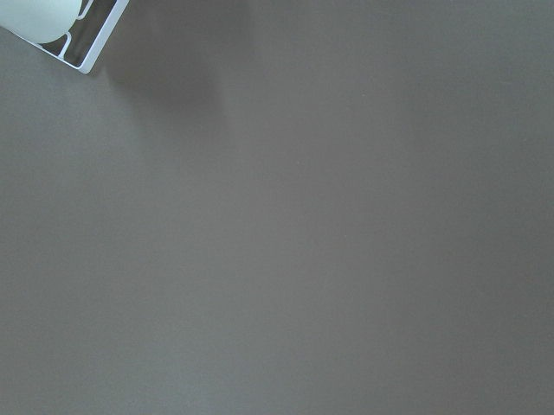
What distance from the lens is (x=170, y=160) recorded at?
1.261ft

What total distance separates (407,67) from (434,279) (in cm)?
19.5

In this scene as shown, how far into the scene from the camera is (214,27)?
0.38 meters

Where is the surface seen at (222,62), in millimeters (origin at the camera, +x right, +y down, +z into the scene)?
(-53, -140, 382)

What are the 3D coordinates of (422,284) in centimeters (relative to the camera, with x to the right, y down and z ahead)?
(13.1, 6.8, 36.2)

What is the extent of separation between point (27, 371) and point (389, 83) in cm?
44.3

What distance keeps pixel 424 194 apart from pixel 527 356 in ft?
0.55

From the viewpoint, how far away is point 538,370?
352 mm

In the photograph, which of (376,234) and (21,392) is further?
(21,392)

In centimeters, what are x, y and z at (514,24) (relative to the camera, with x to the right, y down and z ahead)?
(21.4, -16.7, 36.1)

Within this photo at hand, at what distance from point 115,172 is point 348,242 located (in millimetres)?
232

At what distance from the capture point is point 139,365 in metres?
0.38

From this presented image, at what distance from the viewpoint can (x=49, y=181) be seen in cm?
39.4

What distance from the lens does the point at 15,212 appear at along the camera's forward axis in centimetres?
39.7

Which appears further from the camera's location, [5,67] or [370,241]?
[5,67]

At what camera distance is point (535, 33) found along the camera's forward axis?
1.178ft

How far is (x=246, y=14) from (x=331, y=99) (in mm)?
115

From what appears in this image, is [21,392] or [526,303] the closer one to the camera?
[526,303]

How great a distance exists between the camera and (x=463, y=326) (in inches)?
14.12

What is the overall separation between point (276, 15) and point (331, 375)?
33.9 centimetres

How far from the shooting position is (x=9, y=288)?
396 millimetres
